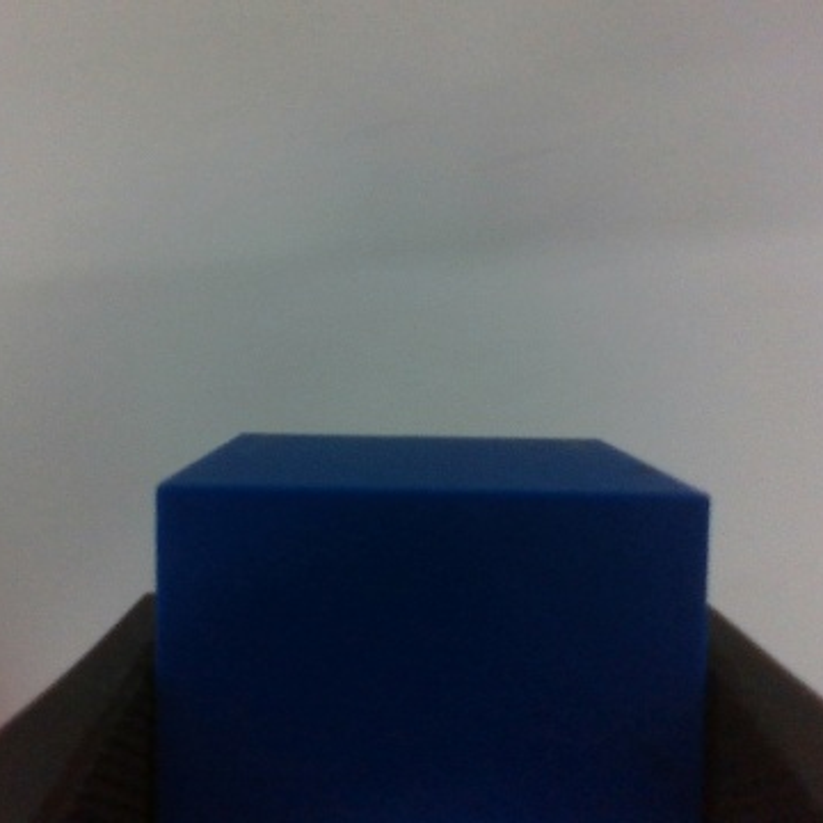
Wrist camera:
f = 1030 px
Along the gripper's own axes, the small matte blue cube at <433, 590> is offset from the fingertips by 0.1cm right, 1.4cm up and 0.4cm back.
